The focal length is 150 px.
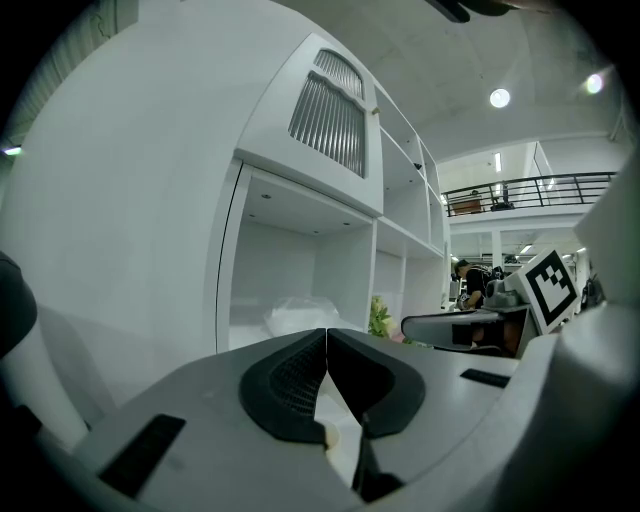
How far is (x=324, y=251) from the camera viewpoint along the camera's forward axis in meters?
0.451

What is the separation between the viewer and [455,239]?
3.576m

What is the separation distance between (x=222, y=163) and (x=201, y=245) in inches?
4.10

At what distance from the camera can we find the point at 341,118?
0.864 feet

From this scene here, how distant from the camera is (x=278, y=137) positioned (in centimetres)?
17.6

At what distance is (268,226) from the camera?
1.348ft

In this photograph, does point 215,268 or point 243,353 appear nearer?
point 243,353

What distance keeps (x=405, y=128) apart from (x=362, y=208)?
2.428 feet

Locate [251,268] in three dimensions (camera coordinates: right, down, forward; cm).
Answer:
(-18.9, 3.4, 38.4)

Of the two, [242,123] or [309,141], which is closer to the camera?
[242,123]

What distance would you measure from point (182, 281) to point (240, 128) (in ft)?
0.669

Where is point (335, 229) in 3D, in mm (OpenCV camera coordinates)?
(35, -69, 389)

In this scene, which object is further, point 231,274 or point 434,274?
point 434,274

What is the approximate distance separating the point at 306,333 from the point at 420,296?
958mm

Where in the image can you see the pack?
[291, 314]

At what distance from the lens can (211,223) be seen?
0.490 ft

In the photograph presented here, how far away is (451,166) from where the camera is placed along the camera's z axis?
11.271ft

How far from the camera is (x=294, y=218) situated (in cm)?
33.6
